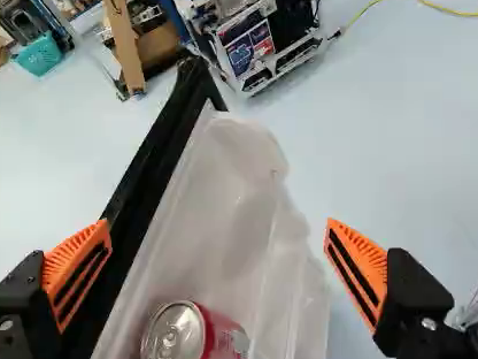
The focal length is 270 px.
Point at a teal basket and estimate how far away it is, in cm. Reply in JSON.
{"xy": [38, 56], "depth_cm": 351.4}
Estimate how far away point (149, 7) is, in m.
1.993
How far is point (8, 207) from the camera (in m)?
1.896
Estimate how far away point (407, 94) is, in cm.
116.2
